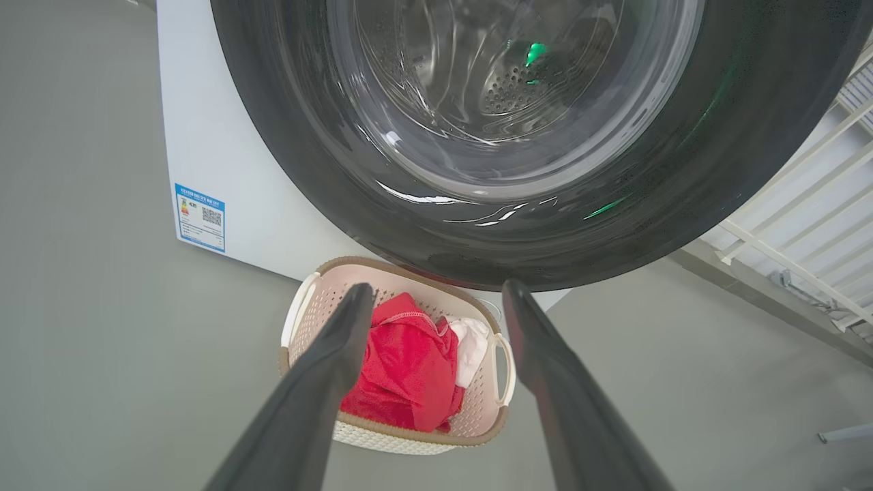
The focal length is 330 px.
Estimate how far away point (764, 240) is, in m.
1.354
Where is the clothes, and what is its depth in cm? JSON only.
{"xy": [402, 368], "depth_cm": 41.9}
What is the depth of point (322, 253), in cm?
51.6
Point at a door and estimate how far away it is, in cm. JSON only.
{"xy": [327, 184], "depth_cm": 38.0}
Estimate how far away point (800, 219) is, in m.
1.274
